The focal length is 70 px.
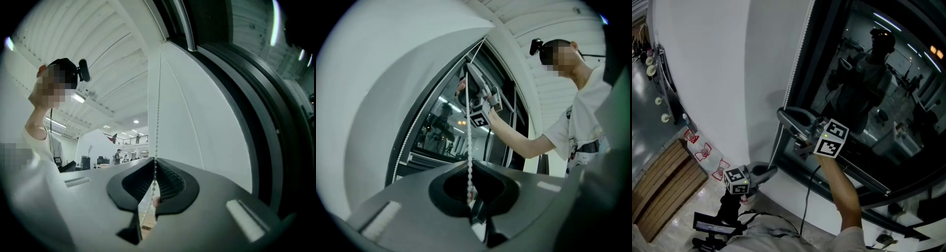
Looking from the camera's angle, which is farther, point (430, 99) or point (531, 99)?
point (531, 99)

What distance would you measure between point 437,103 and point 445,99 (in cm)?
4.8

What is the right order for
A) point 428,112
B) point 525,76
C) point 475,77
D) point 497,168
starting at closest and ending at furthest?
point 497,168
point 475,77
point 428,112
point 525,76

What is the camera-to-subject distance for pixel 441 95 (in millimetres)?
309

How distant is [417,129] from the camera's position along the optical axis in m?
0.231

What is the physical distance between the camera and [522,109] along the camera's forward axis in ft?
4.940

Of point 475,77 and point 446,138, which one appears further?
point 446,138

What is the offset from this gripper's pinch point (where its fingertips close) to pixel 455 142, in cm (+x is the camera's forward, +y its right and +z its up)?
(23.5, -9.2, -3.1)

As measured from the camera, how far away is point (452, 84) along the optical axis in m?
0.349

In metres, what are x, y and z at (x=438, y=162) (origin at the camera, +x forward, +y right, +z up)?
(0.279, -0.147, -0.158)

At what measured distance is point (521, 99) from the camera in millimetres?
1332

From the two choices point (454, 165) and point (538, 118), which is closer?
point (454, 165)

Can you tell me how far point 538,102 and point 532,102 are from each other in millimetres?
237

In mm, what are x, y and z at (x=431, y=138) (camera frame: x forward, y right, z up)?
(280, -173, -52)

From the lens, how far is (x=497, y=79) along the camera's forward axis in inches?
41.64

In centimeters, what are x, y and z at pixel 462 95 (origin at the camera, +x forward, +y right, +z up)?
(19.4, -2.9, 8.2)

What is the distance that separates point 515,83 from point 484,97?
51.12 inches

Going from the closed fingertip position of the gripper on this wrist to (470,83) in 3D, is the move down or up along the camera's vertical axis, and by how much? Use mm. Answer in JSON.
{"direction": "up", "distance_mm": 176}

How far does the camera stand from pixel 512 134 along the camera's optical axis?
257 mm

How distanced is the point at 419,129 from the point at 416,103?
0.096 m

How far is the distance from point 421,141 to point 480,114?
9.78 inches

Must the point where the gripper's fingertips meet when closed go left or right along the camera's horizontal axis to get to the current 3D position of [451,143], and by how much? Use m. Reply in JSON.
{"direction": "left", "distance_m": 0.108}

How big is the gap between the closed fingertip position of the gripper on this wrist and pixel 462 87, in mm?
175

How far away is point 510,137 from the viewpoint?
0.257 meters

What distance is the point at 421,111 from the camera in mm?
244

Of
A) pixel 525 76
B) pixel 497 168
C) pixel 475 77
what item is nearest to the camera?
pixel 497 168

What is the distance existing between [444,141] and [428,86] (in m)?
0.241
